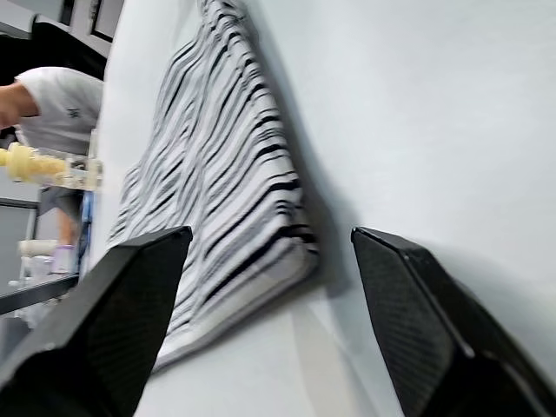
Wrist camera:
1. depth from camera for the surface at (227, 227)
5.4 inches.
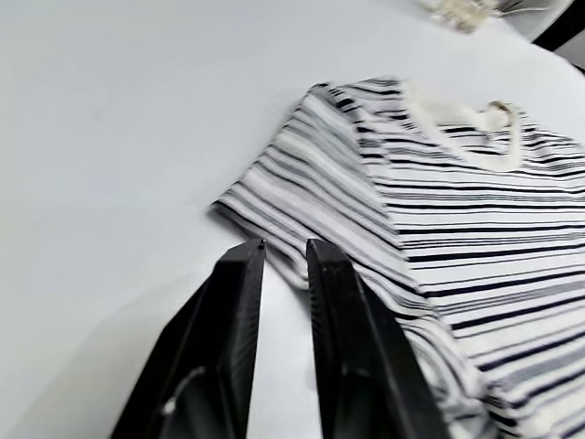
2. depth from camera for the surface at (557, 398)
5.7 inches.
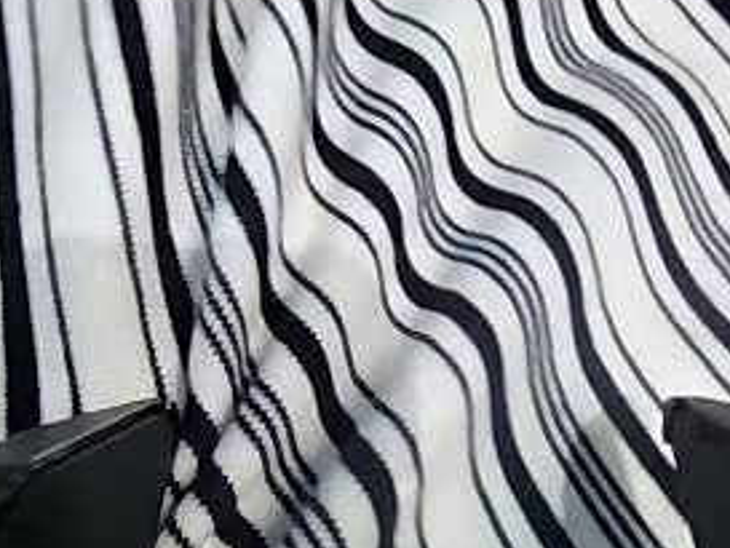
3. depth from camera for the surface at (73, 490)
3.1 inches.
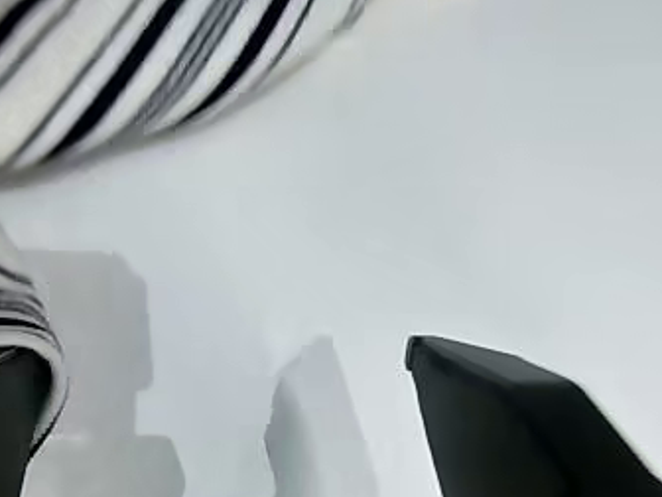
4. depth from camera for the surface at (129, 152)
5.7 inches.
